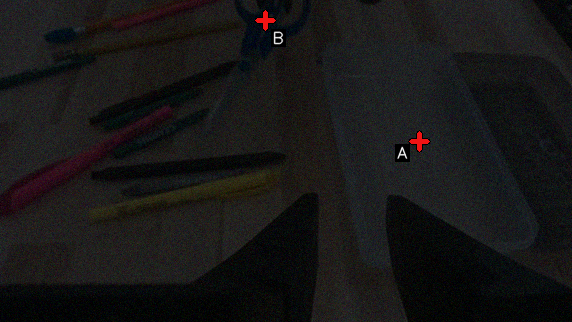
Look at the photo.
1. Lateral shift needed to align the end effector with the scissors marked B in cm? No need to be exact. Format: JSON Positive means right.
{"right_cm": -6}
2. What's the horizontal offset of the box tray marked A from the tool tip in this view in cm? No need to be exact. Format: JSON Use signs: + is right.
{"right_cm": 8}
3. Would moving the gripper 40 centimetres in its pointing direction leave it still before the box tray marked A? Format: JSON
{"estimate": false}
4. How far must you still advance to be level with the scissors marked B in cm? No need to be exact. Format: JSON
{"estimate_cm": 26}
